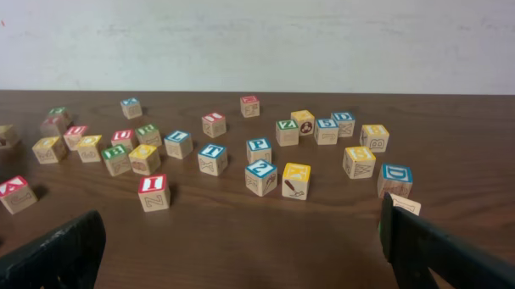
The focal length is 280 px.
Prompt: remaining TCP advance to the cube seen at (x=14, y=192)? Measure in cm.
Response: 19.8 cm.

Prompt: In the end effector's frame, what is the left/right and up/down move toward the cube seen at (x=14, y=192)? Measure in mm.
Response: Left by 276 mm and down by 130 mm.

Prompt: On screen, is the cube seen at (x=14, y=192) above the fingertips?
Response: Yes.

